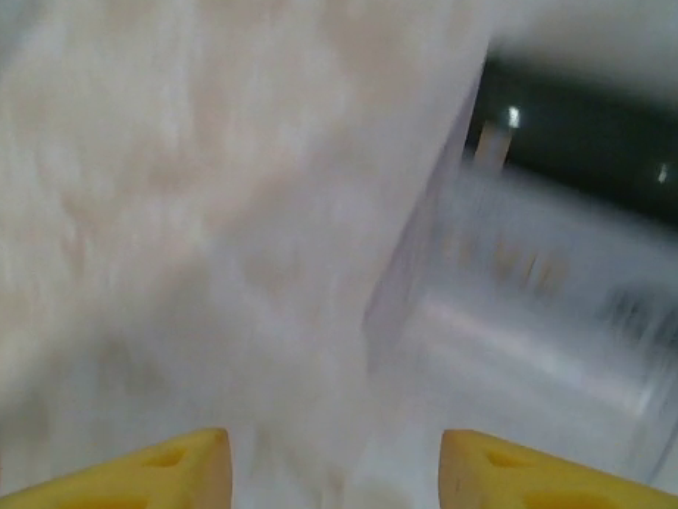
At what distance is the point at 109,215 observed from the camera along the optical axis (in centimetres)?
32.0

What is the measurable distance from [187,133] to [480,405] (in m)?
0.209

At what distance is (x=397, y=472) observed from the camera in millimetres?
235

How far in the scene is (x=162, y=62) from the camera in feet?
1.121

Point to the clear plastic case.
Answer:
(568, 308)

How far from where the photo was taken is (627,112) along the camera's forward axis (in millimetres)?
178

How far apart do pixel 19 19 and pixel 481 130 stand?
1.179ft

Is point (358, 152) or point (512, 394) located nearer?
point (512, 394)

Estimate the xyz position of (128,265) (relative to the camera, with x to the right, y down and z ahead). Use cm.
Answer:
(-11.2, 0.6, 30.7)

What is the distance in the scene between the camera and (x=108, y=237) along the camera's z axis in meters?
0.316

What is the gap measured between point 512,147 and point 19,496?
6.91 inches

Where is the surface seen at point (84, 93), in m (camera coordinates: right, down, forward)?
(-0.159, -0.101, 0.355)

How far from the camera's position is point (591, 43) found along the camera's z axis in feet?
0.856

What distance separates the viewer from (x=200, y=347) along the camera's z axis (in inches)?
10.98

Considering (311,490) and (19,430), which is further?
(19,430)

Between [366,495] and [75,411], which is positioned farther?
[75,411]

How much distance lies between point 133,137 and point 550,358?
0.254 metres

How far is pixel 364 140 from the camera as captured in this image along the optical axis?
283 mm
